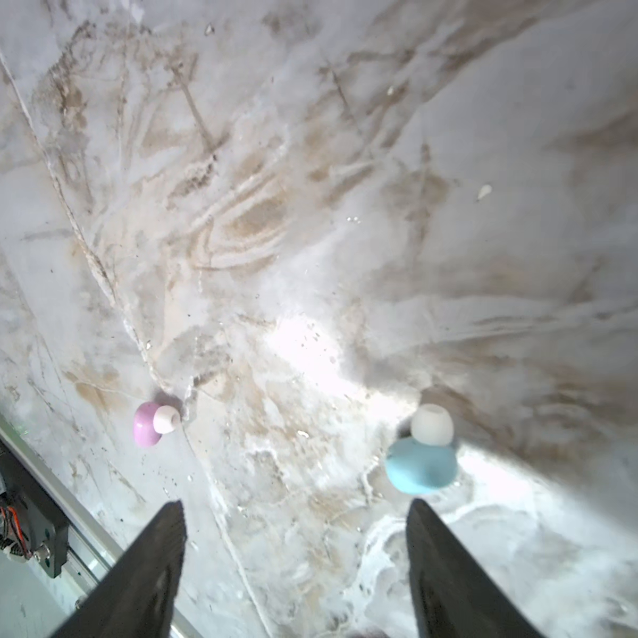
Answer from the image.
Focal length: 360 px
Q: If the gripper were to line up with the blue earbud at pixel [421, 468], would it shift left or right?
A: Right
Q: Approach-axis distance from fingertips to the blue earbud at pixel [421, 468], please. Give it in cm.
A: 1.8 centimetres
